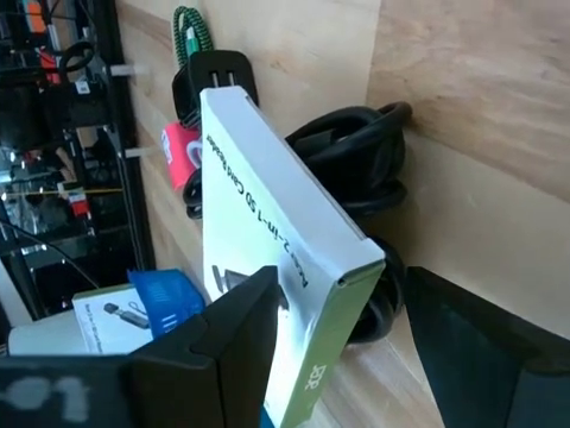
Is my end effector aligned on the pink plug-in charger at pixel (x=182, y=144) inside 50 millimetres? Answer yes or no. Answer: No
